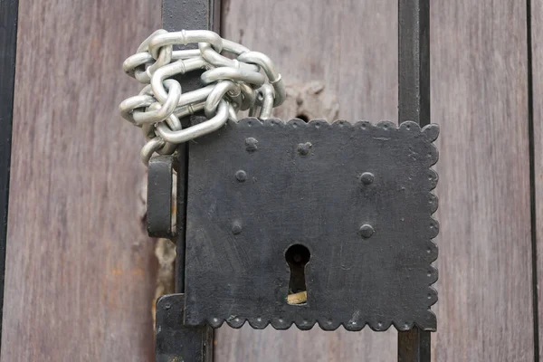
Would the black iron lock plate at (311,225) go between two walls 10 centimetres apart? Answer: no
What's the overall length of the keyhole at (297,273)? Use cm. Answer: about 4.5 centimetres
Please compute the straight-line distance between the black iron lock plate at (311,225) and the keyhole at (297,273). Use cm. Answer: about 4.3 centimetres
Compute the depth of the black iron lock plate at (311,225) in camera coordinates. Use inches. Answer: about 25.0 inches
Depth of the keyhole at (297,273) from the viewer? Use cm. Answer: about 65.3 centimetres
